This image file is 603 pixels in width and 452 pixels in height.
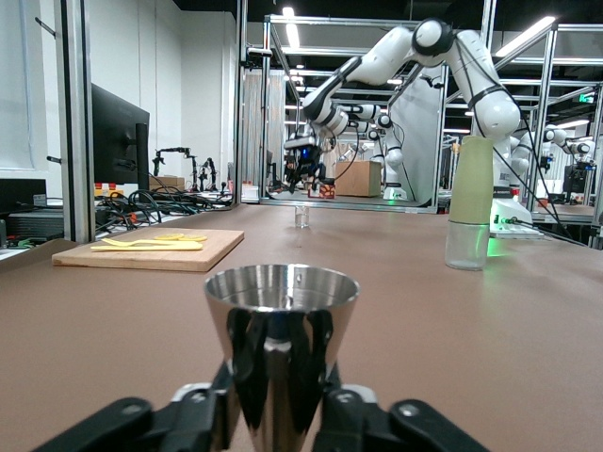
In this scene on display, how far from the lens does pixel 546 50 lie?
2297mm

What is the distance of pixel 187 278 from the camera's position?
518mm

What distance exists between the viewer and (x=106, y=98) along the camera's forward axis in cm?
123.3

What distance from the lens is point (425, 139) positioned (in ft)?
9.513

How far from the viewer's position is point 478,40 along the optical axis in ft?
3.514

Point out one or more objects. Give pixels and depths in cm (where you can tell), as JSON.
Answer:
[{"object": "shiny metal cone-shaped cup", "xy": [281, 314], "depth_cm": 9.6}, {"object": "wooden cutting board", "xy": [188, 257], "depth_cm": 57.3}, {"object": "glass", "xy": [301, 217]}, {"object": "tall olive-green bottle", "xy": [469, 202], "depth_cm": 63.7}]

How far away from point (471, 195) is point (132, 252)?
1.912 ft

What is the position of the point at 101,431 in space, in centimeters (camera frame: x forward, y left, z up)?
(9.8, 5.5, -5.5)

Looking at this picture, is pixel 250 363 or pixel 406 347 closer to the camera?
pixel 250 363

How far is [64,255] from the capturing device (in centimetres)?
55.7

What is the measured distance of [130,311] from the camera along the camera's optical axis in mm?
389

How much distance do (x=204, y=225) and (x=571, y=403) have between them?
3.148 feet

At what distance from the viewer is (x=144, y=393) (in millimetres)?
245

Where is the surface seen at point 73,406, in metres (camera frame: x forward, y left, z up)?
(0.228, 0.147, -0.112)

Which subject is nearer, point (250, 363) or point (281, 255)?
point (250, 363)

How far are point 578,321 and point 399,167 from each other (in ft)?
9.311

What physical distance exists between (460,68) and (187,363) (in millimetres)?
1146

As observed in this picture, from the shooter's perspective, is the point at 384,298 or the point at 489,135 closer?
the point at 384,298
